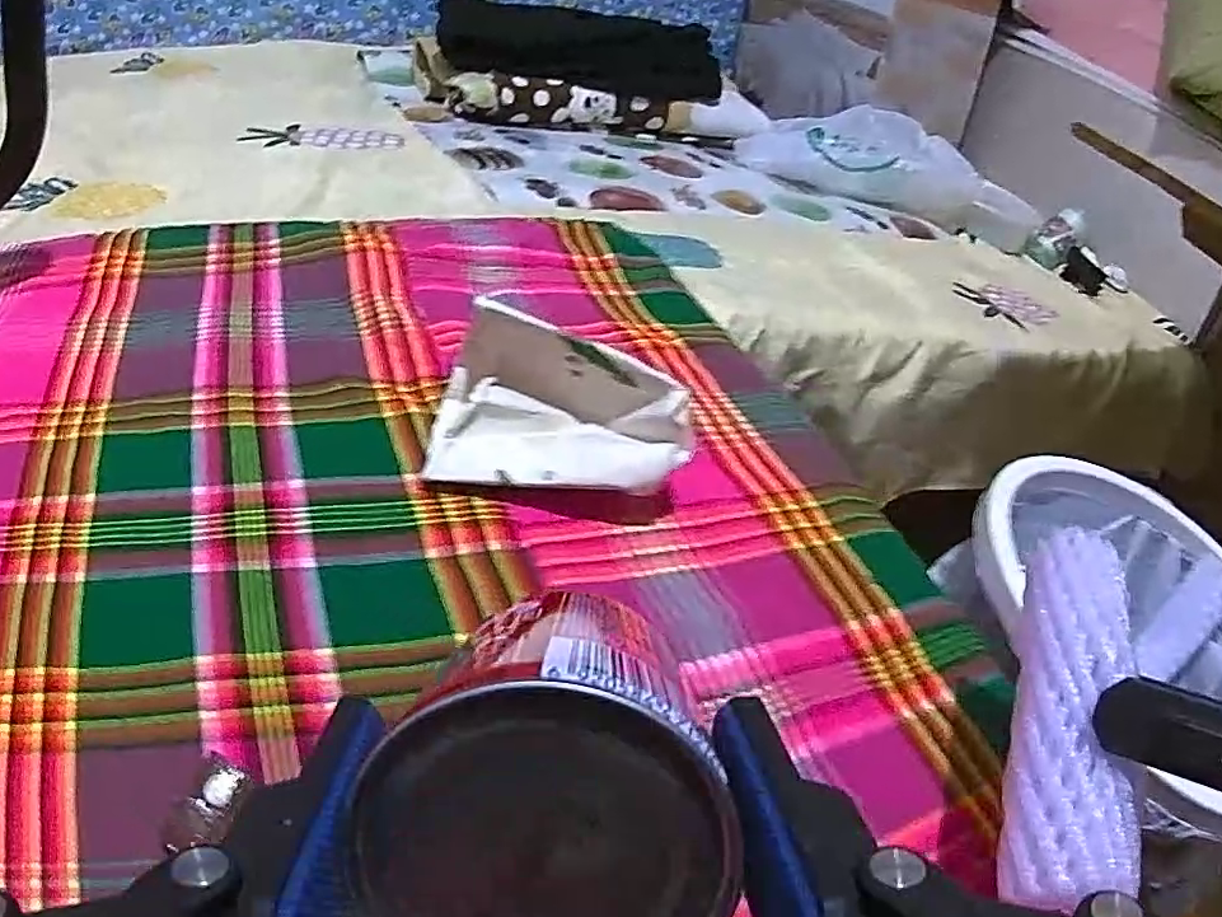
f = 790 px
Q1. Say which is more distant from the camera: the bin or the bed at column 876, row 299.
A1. The bed is the farther one.

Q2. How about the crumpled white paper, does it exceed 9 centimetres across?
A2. No

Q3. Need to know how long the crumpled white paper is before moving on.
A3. Approximately 9.0 centimetres.

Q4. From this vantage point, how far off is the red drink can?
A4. It's roughly 9.8 centimetres from the lens.

